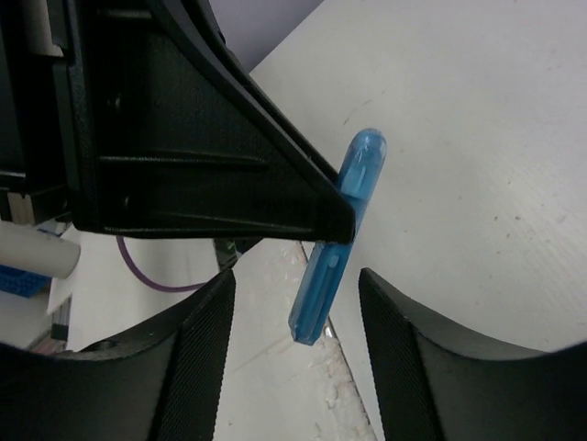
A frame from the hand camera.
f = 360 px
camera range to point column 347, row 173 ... 12.1 cm
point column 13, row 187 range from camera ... 9.5 cm
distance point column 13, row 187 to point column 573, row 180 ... 33.7 cm
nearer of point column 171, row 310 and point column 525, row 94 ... point column 171, row 310
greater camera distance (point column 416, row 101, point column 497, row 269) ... point column 416, row 101
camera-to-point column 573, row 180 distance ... 27.3 cm
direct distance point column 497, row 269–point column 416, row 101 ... 20.4 cm
